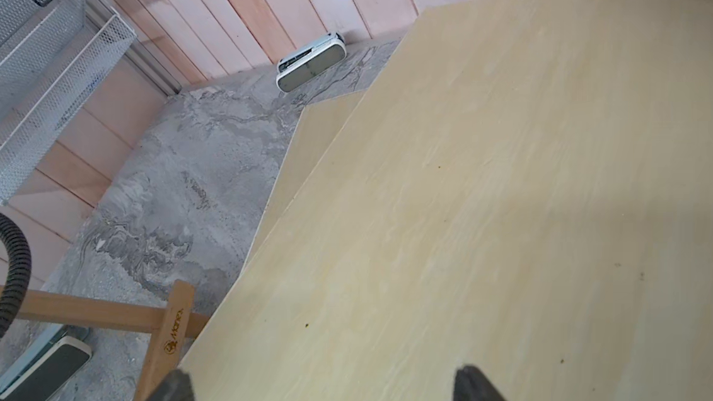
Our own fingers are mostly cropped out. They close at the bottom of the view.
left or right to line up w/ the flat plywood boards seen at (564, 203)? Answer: Right.
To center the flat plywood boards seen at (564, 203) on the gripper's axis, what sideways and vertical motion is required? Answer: 14.1 cm right, 5.1 cm down.
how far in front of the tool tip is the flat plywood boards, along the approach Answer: 15.2 cm.
